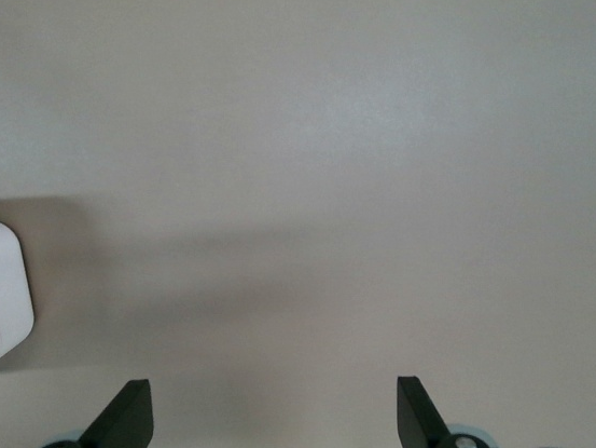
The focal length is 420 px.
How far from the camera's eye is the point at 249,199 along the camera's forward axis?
0.614 meters

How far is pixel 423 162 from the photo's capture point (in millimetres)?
600

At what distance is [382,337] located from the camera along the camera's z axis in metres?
0.639

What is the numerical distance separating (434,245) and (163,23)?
0.499 m

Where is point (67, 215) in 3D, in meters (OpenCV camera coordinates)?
(-0.345, -0.013, 0.624)

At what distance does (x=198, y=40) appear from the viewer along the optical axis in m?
0.584

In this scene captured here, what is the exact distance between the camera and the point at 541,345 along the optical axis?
634mm

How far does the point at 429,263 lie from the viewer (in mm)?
621

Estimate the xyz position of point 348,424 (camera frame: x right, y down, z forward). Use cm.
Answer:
(8.2, 32.4, 66.2)

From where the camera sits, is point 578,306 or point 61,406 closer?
point 578,306

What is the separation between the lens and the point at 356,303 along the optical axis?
63.2cm

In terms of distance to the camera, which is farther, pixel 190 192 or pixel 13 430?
pixel 13 430

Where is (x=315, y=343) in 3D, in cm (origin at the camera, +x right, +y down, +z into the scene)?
(2.7, 18.6, 64.3)

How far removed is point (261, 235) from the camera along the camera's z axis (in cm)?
62.1

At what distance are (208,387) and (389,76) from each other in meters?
0.543

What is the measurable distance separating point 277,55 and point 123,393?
50.8cm

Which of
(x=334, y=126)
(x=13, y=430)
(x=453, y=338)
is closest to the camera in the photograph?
(x=334, y=126)

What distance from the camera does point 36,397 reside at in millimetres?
668

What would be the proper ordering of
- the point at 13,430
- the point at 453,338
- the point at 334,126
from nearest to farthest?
1. the point at 334,126
2. the point at 453,338
3. the point at 13,430

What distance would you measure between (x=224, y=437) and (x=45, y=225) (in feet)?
1.428

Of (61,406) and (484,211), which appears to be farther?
(61,406)

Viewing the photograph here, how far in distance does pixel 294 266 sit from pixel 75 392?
0.412 meters

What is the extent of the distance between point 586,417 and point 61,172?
897 millimetres
